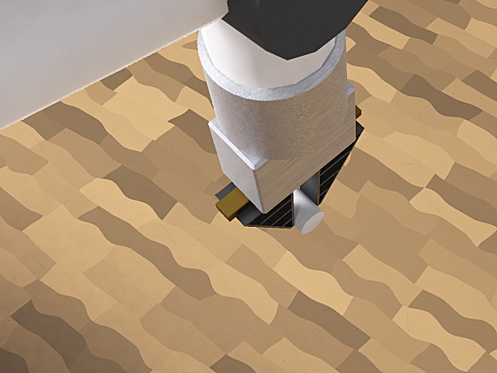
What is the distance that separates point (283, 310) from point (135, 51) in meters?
1.452

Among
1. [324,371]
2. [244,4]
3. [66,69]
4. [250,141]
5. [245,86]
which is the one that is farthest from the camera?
[324,371]

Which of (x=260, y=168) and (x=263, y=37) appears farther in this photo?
(x=260, y=168)

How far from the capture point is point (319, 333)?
1.674m

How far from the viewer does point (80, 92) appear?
2.033 meters

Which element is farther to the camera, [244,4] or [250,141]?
[250,141]

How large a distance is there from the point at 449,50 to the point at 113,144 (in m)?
0.769

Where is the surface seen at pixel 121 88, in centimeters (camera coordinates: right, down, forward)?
(-27.9, -21.6, 203.5)

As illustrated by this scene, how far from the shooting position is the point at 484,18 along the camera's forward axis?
6.949ft

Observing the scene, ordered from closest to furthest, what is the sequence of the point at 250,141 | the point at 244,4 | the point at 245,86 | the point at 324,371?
the point at 244,4 < the point at 245,86 < the point at 250,141 < the point at 324,371

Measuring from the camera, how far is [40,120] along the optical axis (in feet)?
6.531

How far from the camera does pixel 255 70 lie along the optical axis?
361mm

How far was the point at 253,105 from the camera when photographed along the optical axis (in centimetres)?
37.8

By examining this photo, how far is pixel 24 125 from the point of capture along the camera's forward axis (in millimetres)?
1984

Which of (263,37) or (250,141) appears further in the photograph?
(250,141)

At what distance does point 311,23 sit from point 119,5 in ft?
0.255

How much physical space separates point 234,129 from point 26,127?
1644mm

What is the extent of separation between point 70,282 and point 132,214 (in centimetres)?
18.7

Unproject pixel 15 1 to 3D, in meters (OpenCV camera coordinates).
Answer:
(-0.062, -0.049, 0.247)

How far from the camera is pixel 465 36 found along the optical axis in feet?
6.850

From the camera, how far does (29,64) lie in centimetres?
25.2

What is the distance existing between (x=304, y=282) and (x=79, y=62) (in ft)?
4.909

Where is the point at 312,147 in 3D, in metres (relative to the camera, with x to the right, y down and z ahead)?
(0.029, -0.018, 0.415)
